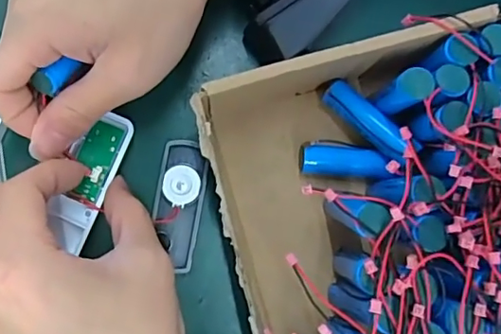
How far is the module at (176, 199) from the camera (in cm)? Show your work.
Edge pixels: (195, 146), (174, 269)
Physical size ~ 6.1 cm
Apparent size = sqrt((195 - 174)**2 + (269 - 146)**2) = 125 px
Focal length ~ 530 px
Depth = focal length * physical size / apparent size = 530 * 6.1 / 125 = 25.9 cm
